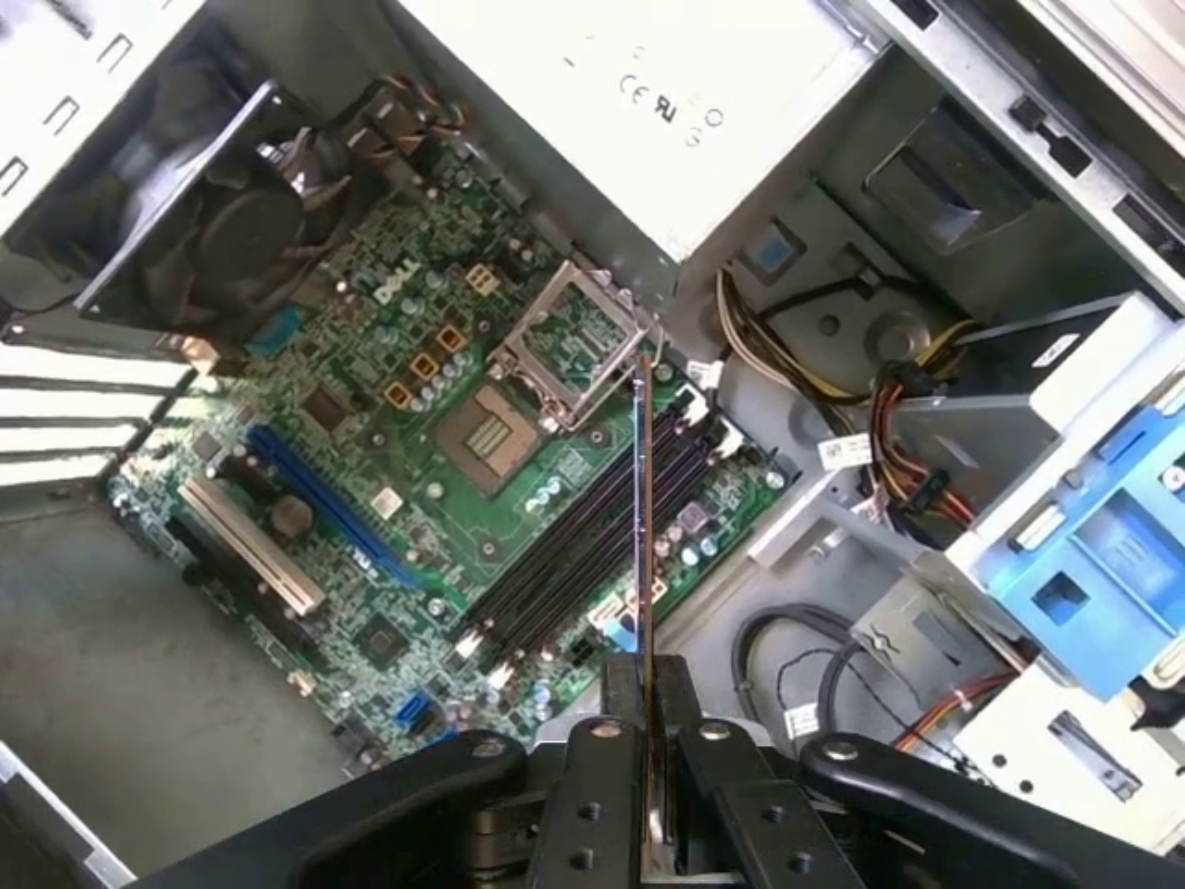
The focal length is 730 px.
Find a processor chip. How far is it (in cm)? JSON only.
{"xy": [487, 439], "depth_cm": 34.9}
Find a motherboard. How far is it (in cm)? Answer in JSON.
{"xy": [400, 495], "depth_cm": 35.5}
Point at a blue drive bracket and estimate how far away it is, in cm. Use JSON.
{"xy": [1097, 593], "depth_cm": 18.4}
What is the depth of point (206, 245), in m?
0.240
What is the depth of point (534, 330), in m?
0.344
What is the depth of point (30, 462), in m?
0.312
